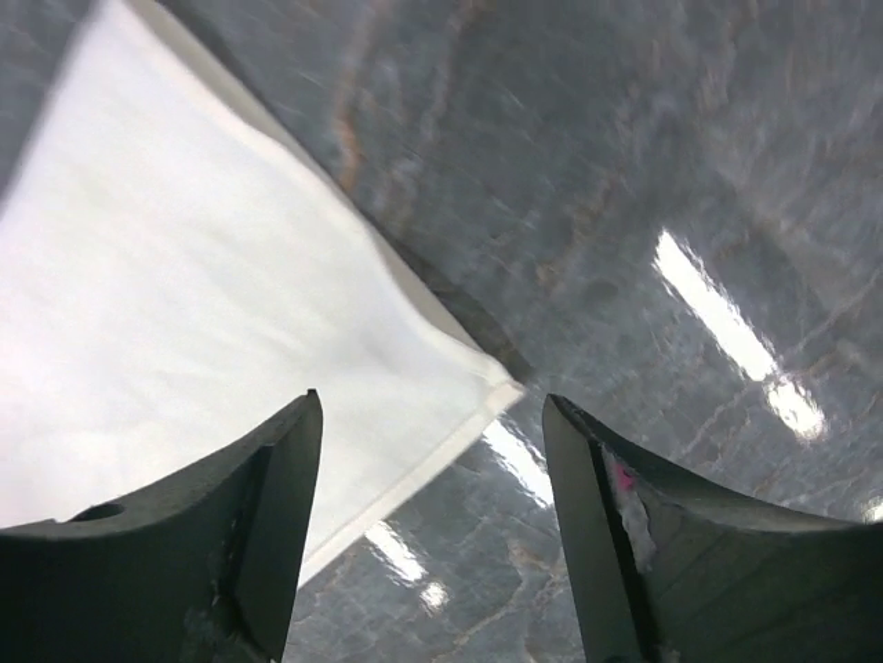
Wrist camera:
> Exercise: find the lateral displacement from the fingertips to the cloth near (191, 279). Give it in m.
Left: 0.116 metres
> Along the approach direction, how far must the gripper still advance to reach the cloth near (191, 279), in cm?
10.6 centimetres
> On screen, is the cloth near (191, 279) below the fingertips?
No
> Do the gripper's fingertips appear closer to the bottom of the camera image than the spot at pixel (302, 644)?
No
